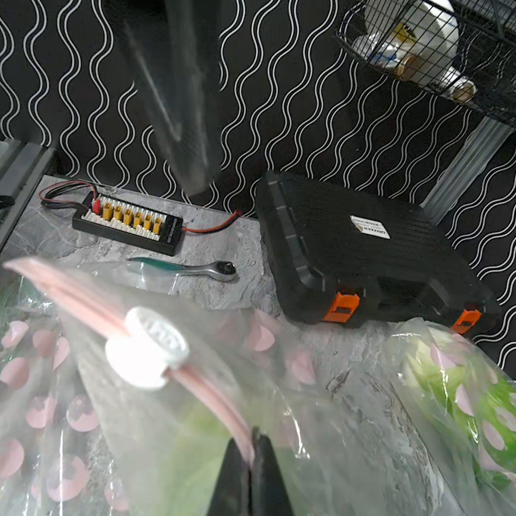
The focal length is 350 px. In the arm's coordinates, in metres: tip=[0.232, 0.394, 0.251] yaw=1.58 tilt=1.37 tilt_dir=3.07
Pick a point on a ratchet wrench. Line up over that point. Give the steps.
Ratchet wrench: pixel (184, 269)
Spot straight below the gripper: below the picture
Error right in the picture ~ -0.017 m
Error up in the picture ~ 0.313 m
Picture right, in the arm's axes = (cos(yaw), sin(yaw)) = (cos(1.58), sin(1.58)) = (-0.009, 1.000)
Picture up, in the arm's axes = (-sin(yaw), cos(yaw)) = (-1.000, -0.009)
Move = error right * picture right + error up * picture up = -0.017 * (-0.009, 1.000) + 0.313 * (-1.000, -0.009) = (-0.313, -0.020) m
Goal = tip + move = (0.232, 0.394) + (-0.313, -0.020) = (-0.081, 0.374) m
Length of the move = sqrt((-0.313)**2 + (-0.020)**2) = 0.314 m
Lined up already (within 0.02 m)? 0.314 >= 0.02, so no
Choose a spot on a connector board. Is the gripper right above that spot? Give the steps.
Connector board: pixel (128, 224)
Spot straight below the gripper: below the picture
Error right in the picture ~ -0.105 m
Error up in the picture ~ 0.355 m
Picture right, in the arm's axes = (cos(yaw), sin(yaw)) = (cos(1.58), sin(1.58)) = (-0.009, 1.000)
Picture up, in the arm's axes = (-sin(yaw), cos(yaw)) = (-1.000, -0.009)
Move = error right * picture right + error up * picture up = -0.105 * (-0.009, 1.000) + 0.355 * (-1.000, -0.009) = (-0.354, -0.108) m
Goal = tip + move = (0.232, 0.394) + (-0.354, -0.108) = (-0.122, 0.286) m
Length of the move = sqrt((-0.354)**2 + (-0.108)**2) = 0.370 m
Lined up (within 0.02 m)? 0.370 >= 0.02, so no
